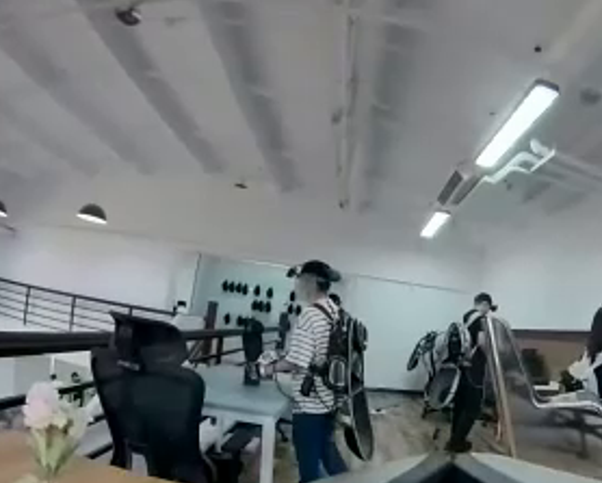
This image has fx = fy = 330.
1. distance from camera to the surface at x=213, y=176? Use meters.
6.592 meters
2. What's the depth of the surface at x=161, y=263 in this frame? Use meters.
6.409 meters
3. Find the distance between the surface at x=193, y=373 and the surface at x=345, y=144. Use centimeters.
349.2 centimeters
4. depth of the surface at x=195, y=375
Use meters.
1.137 meters
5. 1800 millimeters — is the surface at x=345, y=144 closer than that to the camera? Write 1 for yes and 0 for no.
0
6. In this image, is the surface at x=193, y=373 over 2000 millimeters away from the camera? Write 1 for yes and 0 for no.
0
